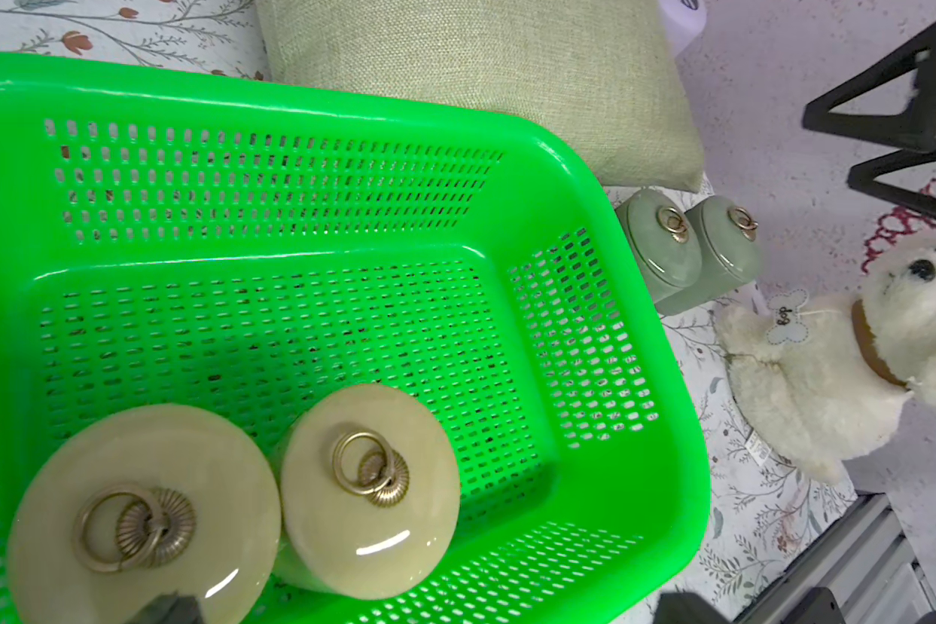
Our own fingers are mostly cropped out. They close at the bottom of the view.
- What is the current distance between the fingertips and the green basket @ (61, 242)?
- about 25.3cm
